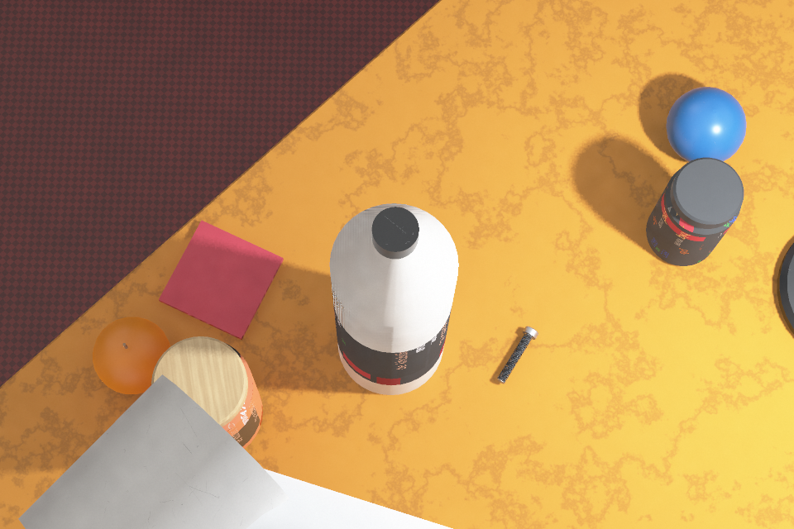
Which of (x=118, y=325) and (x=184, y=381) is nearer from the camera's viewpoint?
(x=184, y=381)

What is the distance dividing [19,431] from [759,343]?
0.62m

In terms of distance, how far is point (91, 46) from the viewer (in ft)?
7.58

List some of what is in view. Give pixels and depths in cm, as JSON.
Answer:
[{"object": "bolt", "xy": [517, 353], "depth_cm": 122.0}, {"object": "jar", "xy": [695, 212], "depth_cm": 114.6}]

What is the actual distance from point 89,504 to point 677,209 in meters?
0.61

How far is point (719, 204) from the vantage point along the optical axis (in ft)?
3.77

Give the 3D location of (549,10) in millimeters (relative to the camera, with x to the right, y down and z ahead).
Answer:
(136, -227, 1319)

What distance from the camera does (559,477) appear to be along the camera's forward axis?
120.1cm

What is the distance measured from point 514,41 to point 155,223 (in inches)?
41.00

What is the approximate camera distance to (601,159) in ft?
4.20

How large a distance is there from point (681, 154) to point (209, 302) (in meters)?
0.42

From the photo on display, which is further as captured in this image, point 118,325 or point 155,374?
point 118,325

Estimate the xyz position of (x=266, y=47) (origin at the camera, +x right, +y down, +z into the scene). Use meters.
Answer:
(-0.204, -0.340, 2.315)

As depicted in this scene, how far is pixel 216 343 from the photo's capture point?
1.10 meters

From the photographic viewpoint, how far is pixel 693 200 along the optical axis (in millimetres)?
1149

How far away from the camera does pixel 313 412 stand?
1.21m

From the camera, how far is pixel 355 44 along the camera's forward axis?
2318mm

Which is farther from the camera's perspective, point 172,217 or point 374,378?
point 172,217
